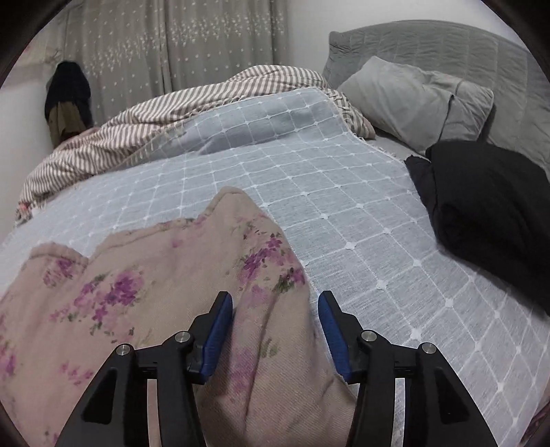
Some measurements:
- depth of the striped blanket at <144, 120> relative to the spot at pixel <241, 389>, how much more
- 48.4 cm
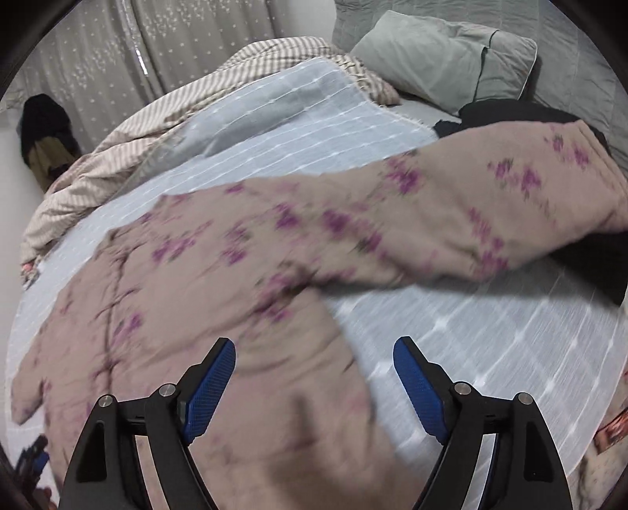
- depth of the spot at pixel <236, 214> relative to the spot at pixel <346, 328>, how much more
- 7.1 cm
